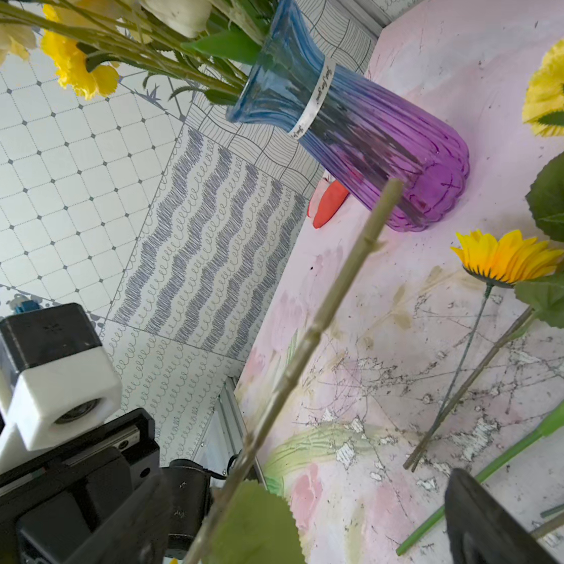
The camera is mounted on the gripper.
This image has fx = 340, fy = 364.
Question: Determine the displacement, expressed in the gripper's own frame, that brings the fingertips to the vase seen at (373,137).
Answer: right 5.7 cm, up 7.2 cm, forward 25.3 cm

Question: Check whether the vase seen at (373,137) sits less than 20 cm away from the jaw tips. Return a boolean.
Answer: false

